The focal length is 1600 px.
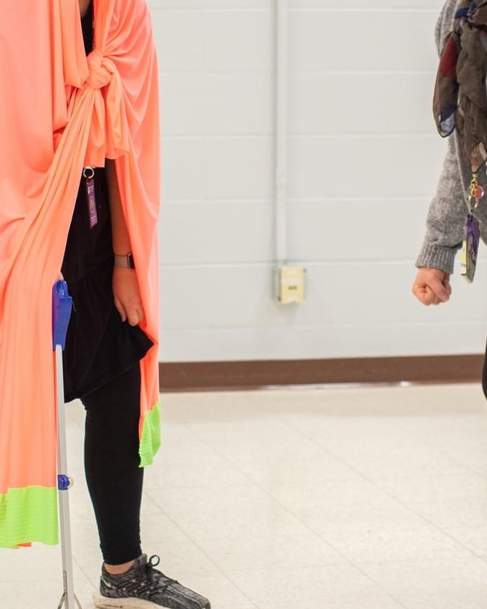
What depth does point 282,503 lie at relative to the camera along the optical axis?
3.78 meters

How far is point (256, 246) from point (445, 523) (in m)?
1.61

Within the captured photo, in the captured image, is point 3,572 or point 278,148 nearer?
point 3,572

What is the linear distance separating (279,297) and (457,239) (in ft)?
6.95

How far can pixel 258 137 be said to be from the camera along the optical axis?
16.3ft

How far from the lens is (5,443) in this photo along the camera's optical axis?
256cm

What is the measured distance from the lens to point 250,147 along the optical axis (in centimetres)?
497

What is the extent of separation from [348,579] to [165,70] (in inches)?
84.2

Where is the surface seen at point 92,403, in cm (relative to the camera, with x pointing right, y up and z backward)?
(-27, -18, -288)

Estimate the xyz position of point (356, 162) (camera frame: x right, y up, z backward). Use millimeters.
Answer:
(353, 444, -5044)

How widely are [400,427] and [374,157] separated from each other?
3.11ft

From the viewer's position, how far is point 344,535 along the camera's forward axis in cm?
353

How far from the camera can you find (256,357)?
5.08 meters

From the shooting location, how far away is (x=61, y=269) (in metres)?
2.62

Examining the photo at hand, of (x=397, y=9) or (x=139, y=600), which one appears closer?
(x=139, y=600)

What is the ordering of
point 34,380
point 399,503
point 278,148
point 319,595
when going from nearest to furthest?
point 34,380 → point 319,595 → point 399,503 → point 278,148

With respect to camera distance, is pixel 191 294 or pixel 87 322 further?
pixel 191 294

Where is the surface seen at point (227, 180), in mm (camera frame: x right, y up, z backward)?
(-50, 386, -4972)

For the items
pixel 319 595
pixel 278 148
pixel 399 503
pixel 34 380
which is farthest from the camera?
pixel 278 148

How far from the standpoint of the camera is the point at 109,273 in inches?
110

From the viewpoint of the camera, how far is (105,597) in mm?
3015

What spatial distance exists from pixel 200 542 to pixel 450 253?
913 millimetres

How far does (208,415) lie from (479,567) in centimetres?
156
